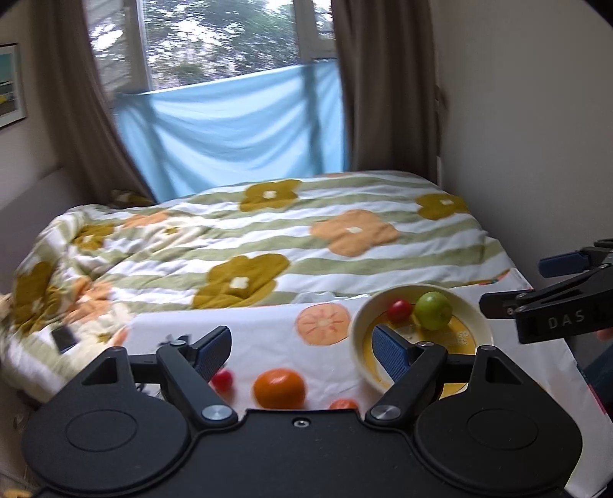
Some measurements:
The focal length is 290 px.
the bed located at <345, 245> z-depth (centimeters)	87.1
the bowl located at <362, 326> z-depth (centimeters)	37.5
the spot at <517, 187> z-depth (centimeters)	80.2
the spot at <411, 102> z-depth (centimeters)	121.7
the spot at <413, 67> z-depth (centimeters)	109.1
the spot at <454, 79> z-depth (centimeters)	97.1
